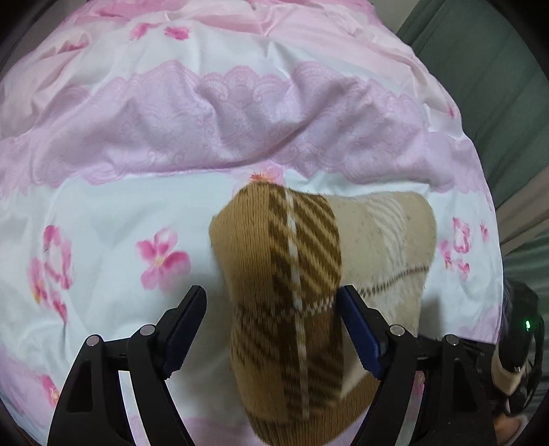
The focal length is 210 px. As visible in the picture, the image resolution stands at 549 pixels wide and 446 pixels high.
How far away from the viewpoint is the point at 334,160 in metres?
0.206

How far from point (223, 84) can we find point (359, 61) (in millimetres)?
202

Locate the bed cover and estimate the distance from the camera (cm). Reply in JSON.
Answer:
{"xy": [103, 213], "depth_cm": 15.2}

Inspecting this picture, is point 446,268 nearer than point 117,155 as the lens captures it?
No

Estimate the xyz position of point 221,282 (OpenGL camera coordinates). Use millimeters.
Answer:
(-43, -42, -174)

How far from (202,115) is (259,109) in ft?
0.172

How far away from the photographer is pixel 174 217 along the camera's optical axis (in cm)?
17.2

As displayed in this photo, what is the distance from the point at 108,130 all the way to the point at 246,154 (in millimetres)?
145

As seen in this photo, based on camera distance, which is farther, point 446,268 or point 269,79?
point 446,268

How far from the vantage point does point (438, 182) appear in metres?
0.225

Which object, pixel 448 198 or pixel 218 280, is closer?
pixel 218 280

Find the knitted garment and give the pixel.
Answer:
(302, 274)

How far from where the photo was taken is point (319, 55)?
16.1 centimetres

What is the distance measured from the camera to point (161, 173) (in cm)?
17.9

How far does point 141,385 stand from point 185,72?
0.226 meters

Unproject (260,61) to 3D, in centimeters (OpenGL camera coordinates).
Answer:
(-1.0, 16.0, -14.9)

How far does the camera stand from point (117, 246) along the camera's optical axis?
0.502 feet

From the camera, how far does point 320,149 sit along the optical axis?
0.656ft

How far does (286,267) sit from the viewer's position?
0.323ft
